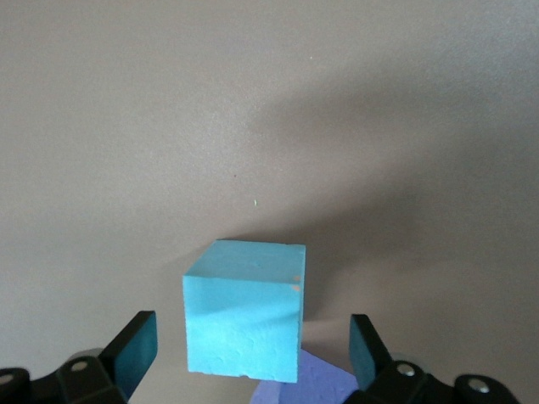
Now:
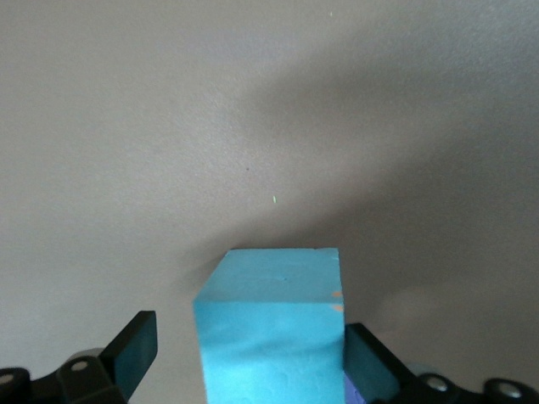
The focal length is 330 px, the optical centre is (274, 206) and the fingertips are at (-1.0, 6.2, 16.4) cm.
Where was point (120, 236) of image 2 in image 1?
[123, 223]
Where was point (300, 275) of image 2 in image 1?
[271, 263]
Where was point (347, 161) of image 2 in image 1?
[318, 176]
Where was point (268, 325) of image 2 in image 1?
[241, 298]
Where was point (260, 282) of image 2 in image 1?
[238, 266]
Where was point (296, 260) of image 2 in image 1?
[270, 252]
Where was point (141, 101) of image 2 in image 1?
[150, 112]
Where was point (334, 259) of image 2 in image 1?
[300, 253]
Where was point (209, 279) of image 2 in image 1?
[197, 261]
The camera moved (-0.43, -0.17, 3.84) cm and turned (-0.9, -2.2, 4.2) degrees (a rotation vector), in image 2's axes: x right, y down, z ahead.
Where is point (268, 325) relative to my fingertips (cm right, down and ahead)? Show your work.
Same point in image 1: (241, 298)
Lens distortion: small
Without the rotation = (241, 298) rotated by (0.9, 2.2, -4.2) degrees = (260, 294)
Disparity in y = 294 − 325 = -31 px
Pixels from centre = 294 − 206 = 88 px
Depth = (focal length × move down − pixels from centre × move ahead) / disparity = (330 × (-0.17) − 88 × 3.84) / (-31) = (-56.1 − 337.92) / (-31) = -394.02 / (-31) = 12.7 cm
Right of the camera = (x − centre x) × depth / focal length = (268 − 274) × 12.7 / 330 = -0.2 cm
Down from the camera = (y − centre y) × depth / focal length = (325 − 206) × 12.7 / 330 = 4.6 cm
Offset = (right, down, depth) − fingertips = (-0.2, 4.6, 12.7) − (-1.0, 6.2, 16.4) = (0.8, -1.6, -3.7) cm
Is that point where the fingertips would close? no
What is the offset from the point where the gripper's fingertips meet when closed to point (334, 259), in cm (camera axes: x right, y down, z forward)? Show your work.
Same point in image 1: (300, 253)
Lens distortion: small
Without the rotation = (300, 253) rotated by (0.9, 2.2, -4.2) degrees = (316, 245)
Disparity in x = 316 − 334 = -18 px
Pixels from centre = 316 − 274 = 42 px
Depth = (focal length × move right − pixels from centre × move ahead) / disparity = (330 × (-0.43) − 42 × 3.84) / (-18) = (-141.9 − 161.28) / (-18) = -303.18 / (-18) = 16.8 cm
Right of the camera = (x − centre x) × depth / focal length = (334 − 274) × 16.8 / 330 = 3.1 cm
Down from the camera = (y − centre y) × depth / focal length = (259 − 206) × 16.8 / 330 = 2.7 cm
Offset = (right, down, depth) − fingertips = (3.1, 2.7, 16.8) − (-1.0, 6.2, 16.4) = (4.1, -3.5, 0.4) cm
Is that point where the fingertips would close? no
